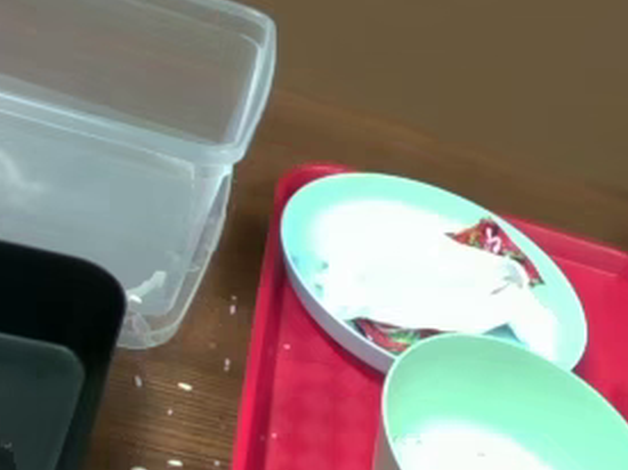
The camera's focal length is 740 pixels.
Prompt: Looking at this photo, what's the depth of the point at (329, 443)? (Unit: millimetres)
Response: 322mm

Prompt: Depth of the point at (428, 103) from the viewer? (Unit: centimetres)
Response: 62.4cm

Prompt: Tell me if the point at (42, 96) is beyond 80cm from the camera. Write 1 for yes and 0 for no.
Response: 0

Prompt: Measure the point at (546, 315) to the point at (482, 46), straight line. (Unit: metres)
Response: 0.258m

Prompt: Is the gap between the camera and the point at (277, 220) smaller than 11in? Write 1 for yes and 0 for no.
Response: 0

